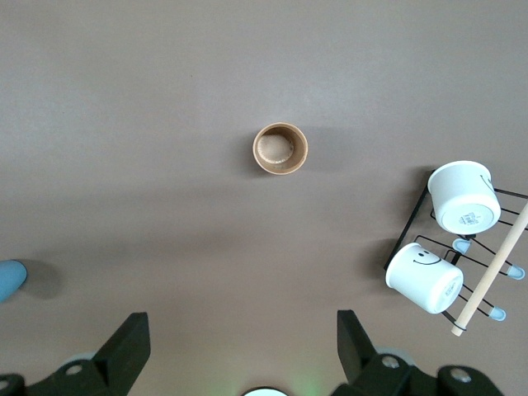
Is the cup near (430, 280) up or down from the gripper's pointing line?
Shift down.
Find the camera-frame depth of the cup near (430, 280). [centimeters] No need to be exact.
Approximately 50 centimeters.
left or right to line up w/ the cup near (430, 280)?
Going by the photo, right.
